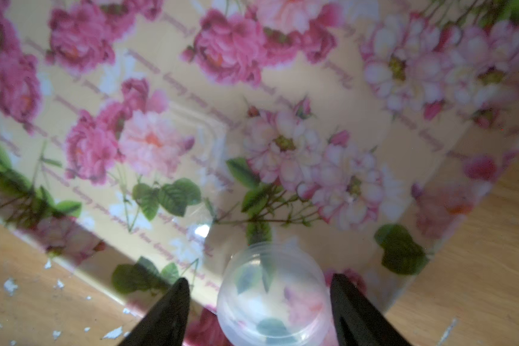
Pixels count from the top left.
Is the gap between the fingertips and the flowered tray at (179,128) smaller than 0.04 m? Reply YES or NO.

NO.

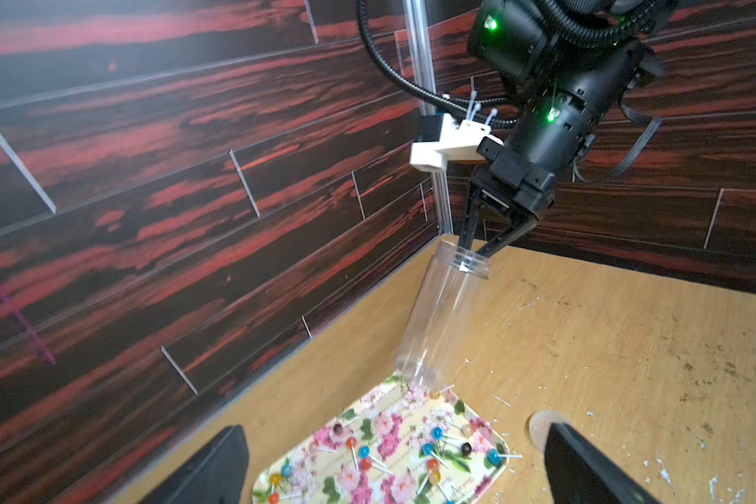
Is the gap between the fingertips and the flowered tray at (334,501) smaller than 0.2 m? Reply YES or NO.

NO.

